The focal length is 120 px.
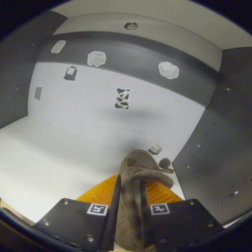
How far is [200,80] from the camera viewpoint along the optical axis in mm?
207

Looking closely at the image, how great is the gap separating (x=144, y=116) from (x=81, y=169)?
0.631ft

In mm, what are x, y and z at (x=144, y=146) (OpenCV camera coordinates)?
(49, 61, 289)

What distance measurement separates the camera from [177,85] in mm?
220

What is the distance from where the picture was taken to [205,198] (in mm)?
124

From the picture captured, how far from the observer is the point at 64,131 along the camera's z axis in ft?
0.914

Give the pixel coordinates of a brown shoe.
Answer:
(141,168)

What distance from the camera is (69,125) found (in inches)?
10.70

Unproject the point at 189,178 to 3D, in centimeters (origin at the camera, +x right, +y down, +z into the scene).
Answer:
(14.6, 13.9, 20.4)

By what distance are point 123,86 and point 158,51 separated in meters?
0.123

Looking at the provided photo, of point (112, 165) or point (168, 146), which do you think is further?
point (168, 146)

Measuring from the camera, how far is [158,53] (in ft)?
0.627

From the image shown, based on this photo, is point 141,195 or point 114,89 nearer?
point 141,195

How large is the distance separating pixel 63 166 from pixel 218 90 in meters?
0.401

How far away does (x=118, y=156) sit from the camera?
27.1 cm

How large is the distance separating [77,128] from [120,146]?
124 mm

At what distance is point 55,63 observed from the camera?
194 millimetres

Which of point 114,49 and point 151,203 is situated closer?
point 151,203
